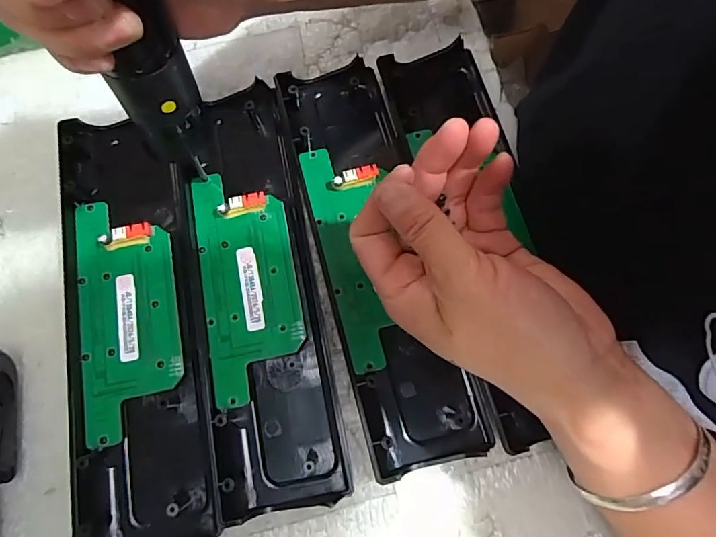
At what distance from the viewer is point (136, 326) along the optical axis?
0.848 feet

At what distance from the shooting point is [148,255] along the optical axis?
0.879ft

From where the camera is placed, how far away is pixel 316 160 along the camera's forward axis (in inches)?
11.36

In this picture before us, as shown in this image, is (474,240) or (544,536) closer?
(474,240)

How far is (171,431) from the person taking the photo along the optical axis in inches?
9.97

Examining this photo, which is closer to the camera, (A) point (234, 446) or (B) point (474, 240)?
(B) point (474, 240)

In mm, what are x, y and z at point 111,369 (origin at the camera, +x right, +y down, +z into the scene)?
(-136, 56, 252)

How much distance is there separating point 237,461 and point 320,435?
0.046m

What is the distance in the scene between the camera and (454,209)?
0.703ft

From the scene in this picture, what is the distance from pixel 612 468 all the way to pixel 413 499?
0.356 feet

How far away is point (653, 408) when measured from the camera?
0.194 meters

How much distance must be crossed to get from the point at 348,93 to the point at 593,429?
238 millimetres

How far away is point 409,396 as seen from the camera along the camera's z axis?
0.870 feet

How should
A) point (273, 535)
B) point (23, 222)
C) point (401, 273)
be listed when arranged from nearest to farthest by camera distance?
point (401, 273)
point (273, 535)
point (23, 222)

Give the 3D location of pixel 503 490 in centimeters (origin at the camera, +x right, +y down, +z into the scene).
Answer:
(7.8, 11.9, 26.1)

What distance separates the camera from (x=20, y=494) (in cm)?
24.5

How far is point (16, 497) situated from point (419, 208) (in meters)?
0.260

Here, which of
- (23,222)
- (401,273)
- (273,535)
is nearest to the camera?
(401,273)

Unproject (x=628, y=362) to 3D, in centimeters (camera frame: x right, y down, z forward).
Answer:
(10.8, 3.7, 19.5)

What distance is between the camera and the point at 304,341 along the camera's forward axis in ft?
0.850

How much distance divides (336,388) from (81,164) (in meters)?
0.210

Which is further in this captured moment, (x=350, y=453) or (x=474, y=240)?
(x=350, y=453)

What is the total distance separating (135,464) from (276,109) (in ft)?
0.745
